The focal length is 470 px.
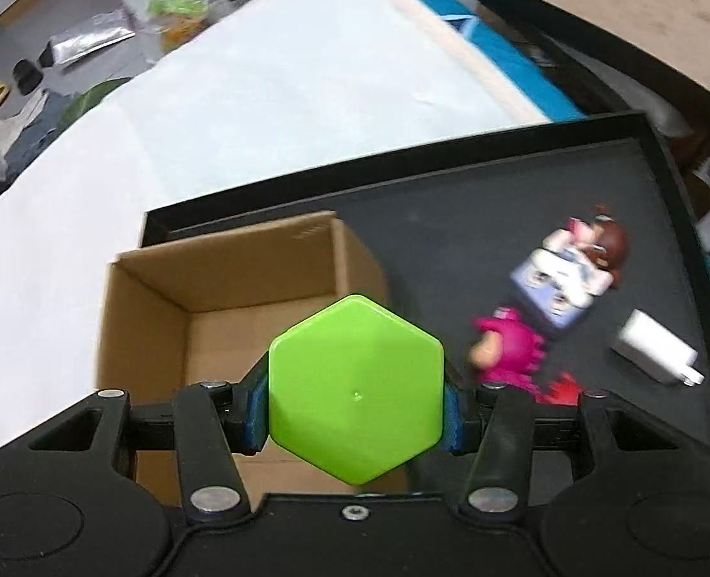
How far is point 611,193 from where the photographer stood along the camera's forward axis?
309mm

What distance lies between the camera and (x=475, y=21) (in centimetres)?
40.3

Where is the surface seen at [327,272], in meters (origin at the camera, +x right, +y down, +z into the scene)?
(-0.018, -0.010, 0.303)

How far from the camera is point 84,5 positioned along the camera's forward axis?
1.520 meters

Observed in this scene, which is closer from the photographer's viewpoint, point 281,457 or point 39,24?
point 281,457

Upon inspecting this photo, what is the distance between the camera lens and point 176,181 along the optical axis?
16.72 inches

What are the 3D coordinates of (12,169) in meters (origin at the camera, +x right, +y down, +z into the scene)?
(-1.139, -0.370, 1.235)

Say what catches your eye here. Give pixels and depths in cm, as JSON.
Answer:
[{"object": "pink figurine", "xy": [508, 354], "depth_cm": 26.8}, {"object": "white charger", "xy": [657, 348], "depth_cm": 23.9}, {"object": "open cardboard box", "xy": [241, 313], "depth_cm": 34.2}, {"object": "black tray", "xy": [470, 211], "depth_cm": 33.5}, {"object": "brown-haired doll", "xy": [565, 281], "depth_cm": 26.2}, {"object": "green hexagonal box", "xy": [355, 389], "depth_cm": 11.7}]

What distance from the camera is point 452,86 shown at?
374mm

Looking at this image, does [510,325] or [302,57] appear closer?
[510,325]

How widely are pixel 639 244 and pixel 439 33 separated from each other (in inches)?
10.35

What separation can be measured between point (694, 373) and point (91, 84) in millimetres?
1654

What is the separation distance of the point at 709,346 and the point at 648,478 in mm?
274

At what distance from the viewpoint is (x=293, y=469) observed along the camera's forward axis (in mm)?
298

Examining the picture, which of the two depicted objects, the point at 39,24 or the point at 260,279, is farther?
the point at 39,24

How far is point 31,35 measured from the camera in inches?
61.93

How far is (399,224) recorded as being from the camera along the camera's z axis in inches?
13.63

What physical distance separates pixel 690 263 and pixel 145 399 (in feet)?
1.256
